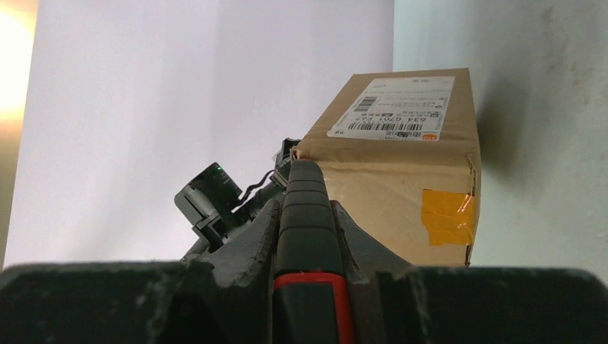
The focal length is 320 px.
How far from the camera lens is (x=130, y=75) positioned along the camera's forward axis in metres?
0.80

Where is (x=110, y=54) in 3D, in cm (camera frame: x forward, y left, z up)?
(80.0, 48.4, 29.5)

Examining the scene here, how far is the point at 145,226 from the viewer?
2.536ft

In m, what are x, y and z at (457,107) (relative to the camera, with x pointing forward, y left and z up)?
(0.239, -0.116, 0.048)

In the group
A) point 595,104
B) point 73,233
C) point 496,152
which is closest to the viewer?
point 595,104

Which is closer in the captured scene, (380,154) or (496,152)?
(380,154)

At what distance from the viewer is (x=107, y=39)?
0.80 meters

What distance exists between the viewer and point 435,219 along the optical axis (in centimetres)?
20.9

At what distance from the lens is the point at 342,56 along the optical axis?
81.5cm

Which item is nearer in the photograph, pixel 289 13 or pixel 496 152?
pixel 496 152

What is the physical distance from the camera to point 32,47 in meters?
0.80

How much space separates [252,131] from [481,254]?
60.2 cm

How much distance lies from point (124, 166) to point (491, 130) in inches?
30.74

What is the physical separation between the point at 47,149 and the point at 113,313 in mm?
967

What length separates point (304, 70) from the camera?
0.81m

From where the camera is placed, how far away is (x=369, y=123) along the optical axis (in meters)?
0.23

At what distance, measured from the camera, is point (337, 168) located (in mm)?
214

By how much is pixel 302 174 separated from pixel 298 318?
0.08 meters

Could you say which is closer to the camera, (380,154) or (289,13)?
(380,154)

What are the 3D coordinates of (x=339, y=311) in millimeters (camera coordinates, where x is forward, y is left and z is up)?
(72, -8, -31)

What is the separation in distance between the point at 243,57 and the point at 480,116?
63.8cm

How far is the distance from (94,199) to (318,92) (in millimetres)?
607

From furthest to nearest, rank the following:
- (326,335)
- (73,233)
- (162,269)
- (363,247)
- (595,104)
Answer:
(73,233) → (595,104) → (363,247) → (326,335) → (162,269)
